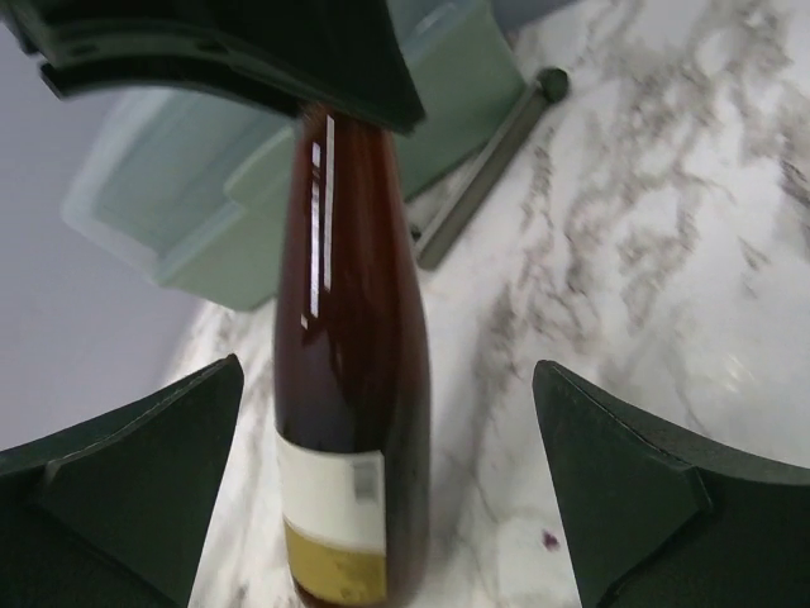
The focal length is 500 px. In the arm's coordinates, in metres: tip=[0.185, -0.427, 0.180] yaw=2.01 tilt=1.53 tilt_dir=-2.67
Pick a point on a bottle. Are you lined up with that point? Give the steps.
Bottle: at (352, 366)
Spot straight below the gripper: (597, 498)
Error right in the image ≈ -0.040 m
Error up in the image ≈ 0.028 m
Image right, in the arm's axes = (cos(yaw), sin(yaw)) = (cos(2.01), sin(2.01)) = (-0.425, 0.905)
Image up, in the arm's axes = (-sin(yaw), cos(yaw)) = (-0.905, -0.425)
Move = error right · image right + error up · image up = -0.040 · (-0.425, 0.905) + 0.028 · (-0.905, -0.425) = (-0.008, -0.048) m
Goal = tip + move = (0.185, -0.427) + (-0.008, -0.048) = (0.177, -0.475) m
Distance to move = √((-0.008)² + (-0.048)²) = 0.049 m
Lined up (within 0.02 m)? 0.049 ≥ 0.02, so no
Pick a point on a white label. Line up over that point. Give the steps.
White label: at (333, 493)
Spot straight below the gripper: (597, 498)
Error right in the image ≈ -0.074 m
Error up in the image ≈ -0.009 m
Image right, in the arm's axes = (cos(yaw), sin(yaw)) = (cos(2.01), sin(2.01)) = (-0.425, 0.905)
Image up, in the arm's axes = (-sin(yaw), cos(yaw)) = (-0.905, -0.425)
Move = error right · image right + error up · image up = -0.074 · (-0.425, 0.905) + (-0.009) · (-0.905, -0.425) = (0.040, -0.063) m
Goal = tip + move = (0.185, -0.427) + (0.040, -0.063) = (0.225, -0.490) m
Distance to move = √(0.040² + (-0.063)²) = 0.075 m
Already lined up (within 0.02 m)? 0.075 ≥ 0.02, so no
